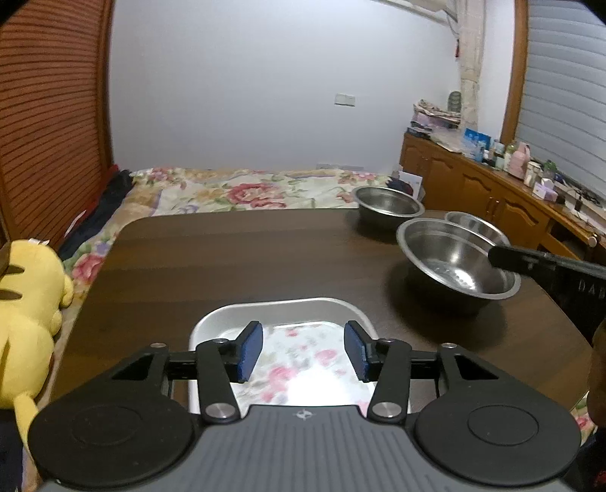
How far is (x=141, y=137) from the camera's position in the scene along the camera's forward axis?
170.4cm

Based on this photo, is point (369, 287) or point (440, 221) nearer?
point (369, 287)

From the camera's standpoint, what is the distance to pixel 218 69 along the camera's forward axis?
5.147ft

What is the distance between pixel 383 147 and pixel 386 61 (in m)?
0.752

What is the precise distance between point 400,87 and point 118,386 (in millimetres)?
2491

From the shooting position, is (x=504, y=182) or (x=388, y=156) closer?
(x=504, y=182)

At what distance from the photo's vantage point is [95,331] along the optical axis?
226 millimetres

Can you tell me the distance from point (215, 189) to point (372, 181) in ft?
2.662

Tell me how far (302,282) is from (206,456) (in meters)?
0.282

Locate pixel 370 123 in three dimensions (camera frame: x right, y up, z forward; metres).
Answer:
(0.520, 1.133, 2.042)

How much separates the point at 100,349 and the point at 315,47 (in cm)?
218.5

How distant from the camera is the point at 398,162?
2.288 meters

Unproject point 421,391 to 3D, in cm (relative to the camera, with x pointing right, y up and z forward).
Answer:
(10.1, -11.1, 21.4)

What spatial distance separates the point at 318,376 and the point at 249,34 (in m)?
2.140

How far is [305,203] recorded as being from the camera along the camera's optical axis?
116.6 cm

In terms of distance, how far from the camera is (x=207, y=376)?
0.075 metres

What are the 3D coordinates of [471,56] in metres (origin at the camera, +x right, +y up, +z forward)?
(1.277, 1.598, 1.449)

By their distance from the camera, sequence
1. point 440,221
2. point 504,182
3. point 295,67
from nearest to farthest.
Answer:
point 440,221 → point 504,182 → point 295,67

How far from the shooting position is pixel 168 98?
5.245 feet

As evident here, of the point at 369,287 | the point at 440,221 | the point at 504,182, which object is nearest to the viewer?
the point at 369,287

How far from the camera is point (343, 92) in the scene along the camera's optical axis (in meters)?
1.859

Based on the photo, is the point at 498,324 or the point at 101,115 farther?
the point at 101,115

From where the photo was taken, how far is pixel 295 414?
0.060 meters
